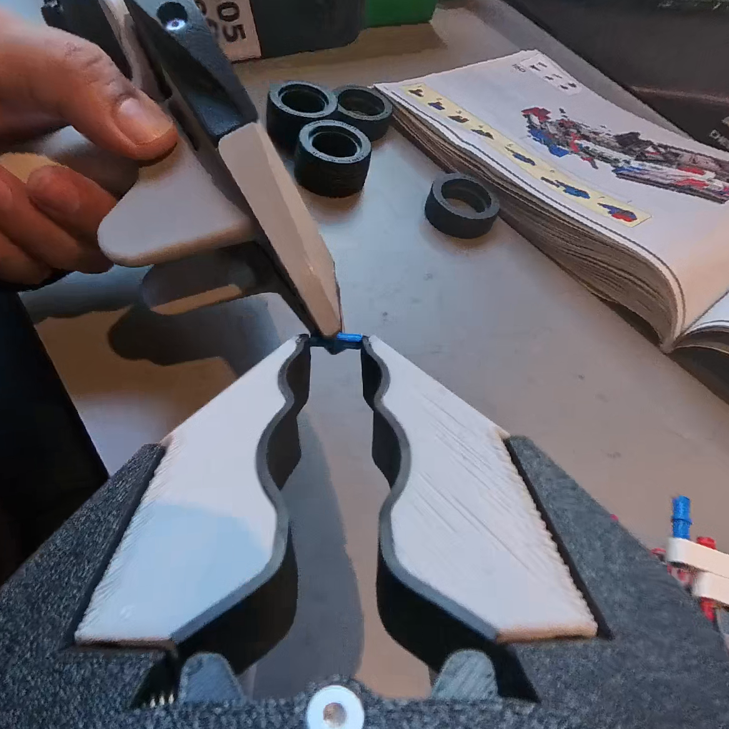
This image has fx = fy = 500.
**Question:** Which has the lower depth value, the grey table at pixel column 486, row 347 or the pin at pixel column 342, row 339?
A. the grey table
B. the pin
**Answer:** B.

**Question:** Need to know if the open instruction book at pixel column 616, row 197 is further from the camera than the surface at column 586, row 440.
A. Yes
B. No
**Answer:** A.

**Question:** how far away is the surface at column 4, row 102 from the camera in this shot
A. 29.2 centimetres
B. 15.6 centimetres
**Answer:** B.

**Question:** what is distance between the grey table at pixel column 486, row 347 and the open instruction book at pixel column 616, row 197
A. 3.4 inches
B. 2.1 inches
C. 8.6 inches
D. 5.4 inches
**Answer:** D.

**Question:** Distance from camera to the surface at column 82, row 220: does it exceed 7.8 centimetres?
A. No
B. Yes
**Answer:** B.

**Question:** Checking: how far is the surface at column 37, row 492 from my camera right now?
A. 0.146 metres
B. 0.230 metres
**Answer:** B.

